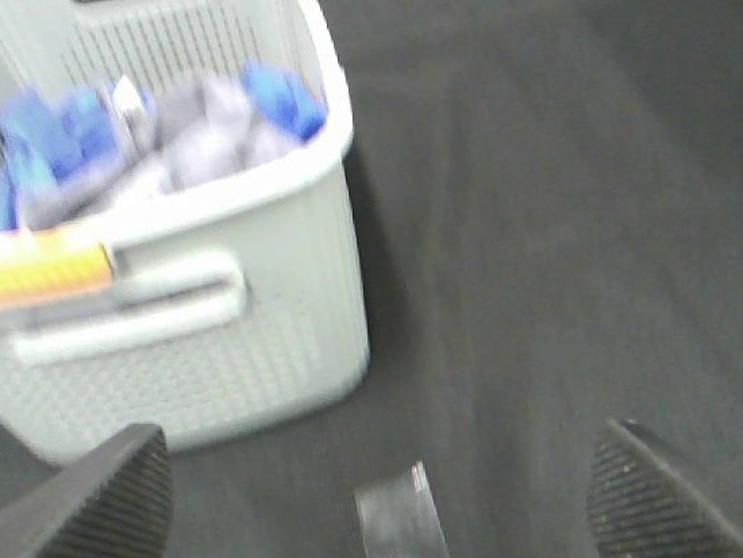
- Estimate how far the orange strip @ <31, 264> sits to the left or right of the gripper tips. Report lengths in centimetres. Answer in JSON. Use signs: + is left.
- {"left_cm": 14.3}
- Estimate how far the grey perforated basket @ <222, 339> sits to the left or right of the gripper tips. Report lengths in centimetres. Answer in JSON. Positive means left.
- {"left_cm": 8.1}
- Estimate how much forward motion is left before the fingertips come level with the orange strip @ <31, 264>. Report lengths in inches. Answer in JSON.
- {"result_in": 6.6}
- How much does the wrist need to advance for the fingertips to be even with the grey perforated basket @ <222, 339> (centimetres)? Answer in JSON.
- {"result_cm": 22.6}
